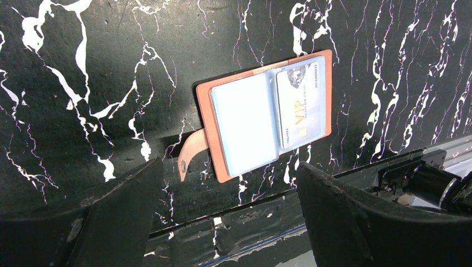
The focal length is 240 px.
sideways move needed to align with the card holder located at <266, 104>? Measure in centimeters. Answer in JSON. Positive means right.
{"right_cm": 3.7}
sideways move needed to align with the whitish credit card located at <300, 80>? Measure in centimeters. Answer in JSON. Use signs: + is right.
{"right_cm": 7.4}
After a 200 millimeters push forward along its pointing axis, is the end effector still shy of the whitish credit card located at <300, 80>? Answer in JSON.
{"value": false}
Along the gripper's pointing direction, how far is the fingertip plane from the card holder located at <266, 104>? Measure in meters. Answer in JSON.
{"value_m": 0.097}
